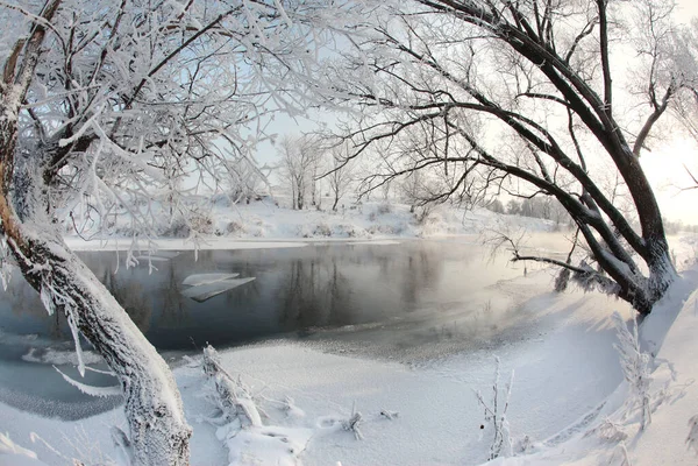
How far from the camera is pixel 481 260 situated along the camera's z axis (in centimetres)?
1908

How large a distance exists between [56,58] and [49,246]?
113 cm

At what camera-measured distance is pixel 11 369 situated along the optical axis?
6.09 meters

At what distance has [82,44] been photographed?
83.4 inches

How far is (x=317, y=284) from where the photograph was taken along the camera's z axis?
13.0m

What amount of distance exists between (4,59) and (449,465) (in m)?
4.41

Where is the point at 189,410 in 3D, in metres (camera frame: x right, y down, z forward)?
(-1.94, 2.16, 4.67)

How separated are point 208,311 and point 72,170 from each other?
24.1ft

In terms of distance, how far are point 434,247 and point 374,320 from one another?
55.4 feet

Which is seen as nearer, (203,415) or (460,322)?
(203,415)

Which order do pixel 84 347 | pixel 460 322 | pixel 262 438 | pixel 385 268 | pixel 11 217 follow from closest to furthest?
pixel 11 217, pixel 262 438, pixel 84 347, pixel 460 322, pixel 385 268

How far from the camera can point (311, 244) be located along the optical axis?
25344 mm

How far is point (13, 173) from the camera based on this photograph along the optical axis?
2.12 m

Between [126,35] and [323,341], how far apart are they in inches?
250

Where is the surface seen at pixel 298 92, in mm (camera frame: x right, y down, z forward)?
(-275, -762, 2088)

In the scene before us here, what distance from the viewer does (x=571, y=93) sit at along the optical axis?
6215mm

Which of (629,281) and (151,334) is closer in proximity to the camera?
(629,281)

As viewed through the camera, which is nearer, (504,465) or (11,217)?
(11,217)

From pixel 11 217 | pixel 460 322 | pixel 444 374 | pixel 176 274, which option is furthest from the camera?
pixel 176 274

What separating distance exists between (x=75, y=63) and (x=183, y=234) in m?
22.7

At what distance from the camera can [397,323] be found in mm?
8836

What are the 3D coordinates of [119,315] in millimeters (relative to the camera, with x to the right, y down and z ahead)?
(-1337, 477, 2234)

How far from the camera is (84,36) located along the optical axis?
7.29 ft
